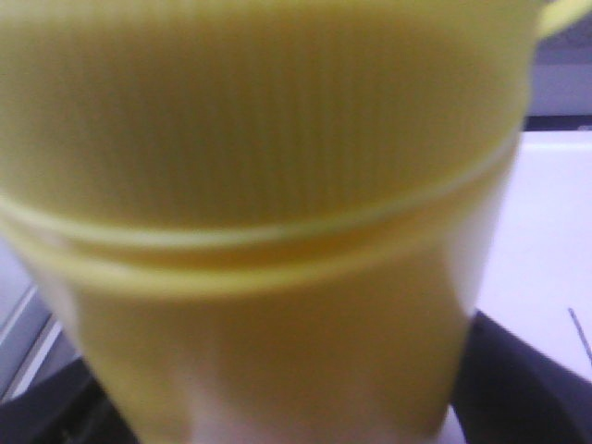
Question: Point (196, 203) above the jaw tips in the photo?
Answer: Yes.

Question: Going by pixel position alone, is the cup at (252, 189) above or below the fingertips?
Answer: Above.

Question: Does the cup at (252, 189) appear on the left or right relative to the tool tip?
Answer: Left.

